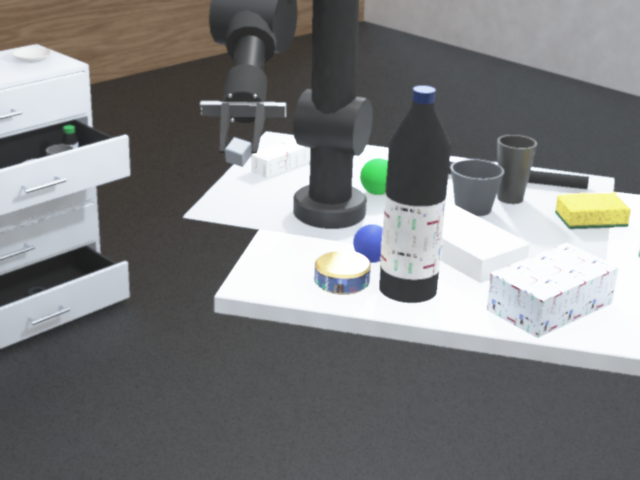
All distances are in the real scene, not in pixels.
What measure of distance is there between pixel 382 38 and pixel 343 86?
14.375ft

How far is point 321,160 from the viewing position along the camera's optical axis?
1.735 meters

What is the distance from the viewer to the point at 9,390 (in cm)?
274.7

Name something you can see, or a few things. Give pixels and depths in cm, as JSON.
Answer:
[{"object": "ball", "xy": [369, 242], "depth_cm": 161.8}, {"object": "cup", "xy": [475, 185], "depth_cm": 178.7}]

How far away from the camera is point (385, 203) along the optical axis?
1.513m

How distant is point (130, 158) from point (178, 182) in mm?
314

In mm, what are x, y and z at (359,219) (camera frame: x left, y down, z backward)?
(-66, -34, -1775)

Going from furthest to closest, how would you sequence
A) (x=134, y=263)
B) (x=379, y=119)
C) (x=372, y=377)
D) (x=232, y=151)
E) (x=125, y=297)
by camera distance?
(x=379, y=119) > (x=134, y=263) > (x=125, y=297) > (x=372, y=377) > (x=232, y=151)

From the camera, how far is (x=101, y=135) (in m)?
3.006

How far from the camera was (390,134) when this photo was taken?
14.967ft

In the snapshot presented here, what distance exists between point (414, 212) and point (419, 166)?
6.9 cm

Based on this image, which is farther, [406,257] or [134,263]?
[134,263]

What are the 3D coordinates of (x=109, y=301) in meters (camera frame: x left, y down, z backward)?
(0.622, 0.182, -3.126)

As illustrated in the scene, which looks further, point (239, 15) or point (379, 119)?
point (379, 119)

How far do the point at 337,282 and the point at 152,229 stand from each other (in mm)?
2178

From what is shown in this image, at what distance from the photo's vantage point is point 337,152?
1.725 metres

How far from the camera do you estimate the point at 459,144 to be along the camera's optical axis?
14.703 feet

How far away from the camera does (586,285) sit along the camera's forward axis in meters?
1.497
